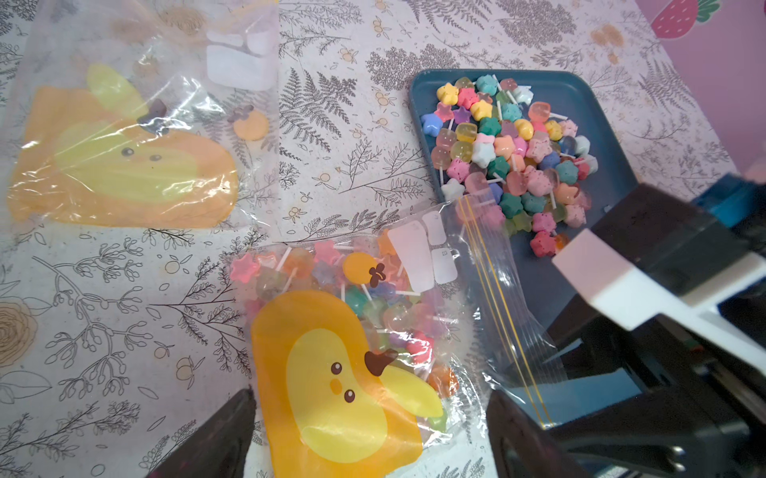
[request] The dark blue tray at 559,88: offset from the fingertips, in the hand frame? Reply in plain English.
[reply] Roughly 24.2 cm to the right, 10.4 cm up and 33.4 cm forward.
[request] How far does the arm still need to advance before the fingertips are even with the ziploc bag at 357,307? Reply in plain English.
[reply] Approximately 8.7 cm.
[request] How far left/right must the TCP travel to sit in line with the ziploc bag at 357,307? Reply in plain English.
[reply] Maybe 1.1 cm to the left.
